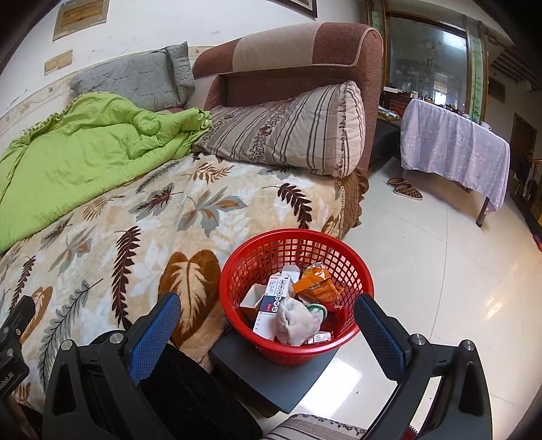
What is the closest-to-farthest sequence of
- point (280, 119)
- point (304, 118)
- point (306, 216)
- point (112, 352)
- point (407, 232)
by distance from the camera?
1. point (112, 352)
2. point (306, 216)
3. point (304, 118)
4. point (280, 119)
5. point (407, 232)

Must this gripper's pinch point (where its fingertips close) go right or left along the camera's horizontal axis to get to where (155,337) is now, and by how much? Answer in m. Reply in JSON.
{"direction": "left", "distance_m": 0.051}

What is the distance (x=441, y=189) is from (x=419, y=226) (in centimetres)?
91.2

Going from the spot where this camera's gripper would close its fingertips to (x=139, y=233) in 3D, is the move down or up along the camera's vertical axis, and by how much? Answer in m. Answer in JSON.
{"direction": "up", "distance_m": 0.039}

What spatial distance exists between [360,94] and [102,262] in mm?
798

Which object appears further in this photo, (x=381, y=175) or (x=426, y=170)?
(x=381, y=175)

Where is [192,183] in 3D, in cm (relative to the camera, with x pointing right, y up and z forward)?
(-19.1, 13.0, 49.9)

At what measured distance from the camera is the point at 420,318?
24.37 inches

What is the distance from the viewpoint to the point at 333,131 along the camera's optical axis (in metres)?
0.451

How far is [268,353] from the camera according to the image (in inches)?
11.66

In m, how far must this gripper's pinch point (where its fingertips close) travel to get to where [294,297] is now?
0.217

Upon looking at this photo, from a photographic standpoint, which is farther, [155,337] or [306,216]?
[306,216]

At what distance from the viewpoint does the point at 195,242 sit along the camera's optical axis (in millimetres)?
339

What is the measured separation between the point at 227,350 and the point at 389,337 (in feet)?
1.152

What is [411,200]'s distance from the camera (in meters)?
1.277

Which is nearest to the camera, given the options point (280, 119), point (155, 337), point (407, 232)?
point (155, 337)

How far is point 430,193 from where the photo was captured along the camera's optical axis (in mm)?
1378

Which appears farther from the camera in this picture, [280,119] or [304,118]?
[280,119]

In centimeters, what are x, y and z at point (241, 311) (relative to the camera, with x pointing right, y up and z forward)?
(-4.1, -11.9, 30.4)

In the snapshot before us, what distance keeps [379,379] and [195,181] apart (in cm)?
84.0

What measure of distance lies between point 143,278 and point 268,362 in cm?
26.2

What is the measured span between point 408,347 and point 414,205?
1.567 meters

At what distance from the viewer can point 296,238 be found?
35.0cm

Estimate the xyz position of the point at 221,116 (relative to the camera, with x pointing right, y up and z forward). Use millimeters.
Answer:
(-193, 498, 768)

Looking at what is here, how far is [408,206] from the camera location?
120.8 centimetres

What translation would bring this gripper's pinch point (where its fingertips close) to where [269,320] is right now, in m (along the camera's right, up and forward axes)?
(0.002, -0.087, 0.153)

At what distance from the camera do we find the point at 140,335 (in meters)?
0.065
